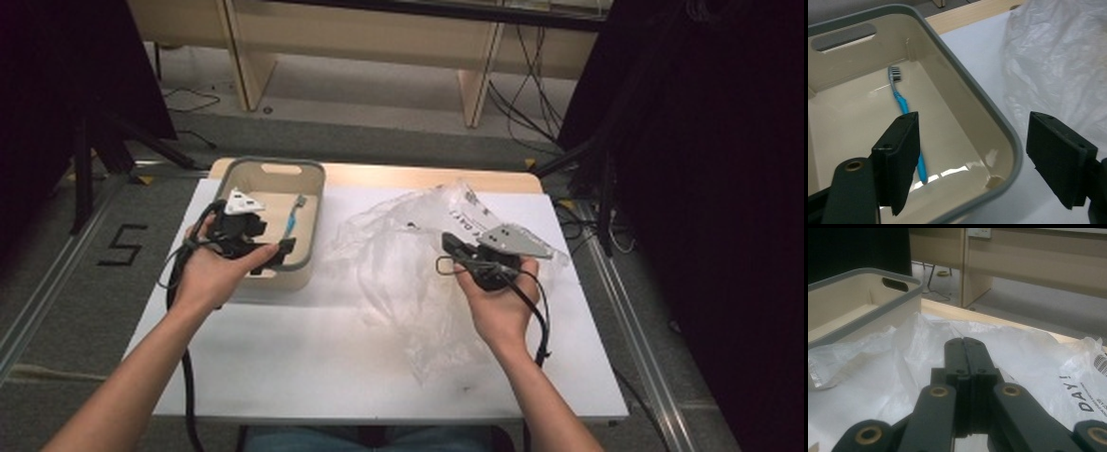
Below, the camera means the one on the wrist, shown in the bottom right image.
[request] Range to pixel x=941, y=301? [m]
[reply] 2.081 m
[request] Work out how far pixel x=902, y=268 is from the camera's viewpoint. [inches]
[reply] 54.6 in
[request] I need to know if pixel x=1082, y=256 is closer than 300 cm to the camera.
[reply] yes
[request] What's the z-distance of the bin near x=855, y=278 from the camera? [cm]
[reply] 48.1 cm
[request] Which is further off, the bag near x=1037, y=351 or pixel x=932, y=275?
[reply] pixel x=932, y=275
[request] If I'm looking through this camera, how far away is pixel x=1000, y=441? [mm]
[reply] 68 mm
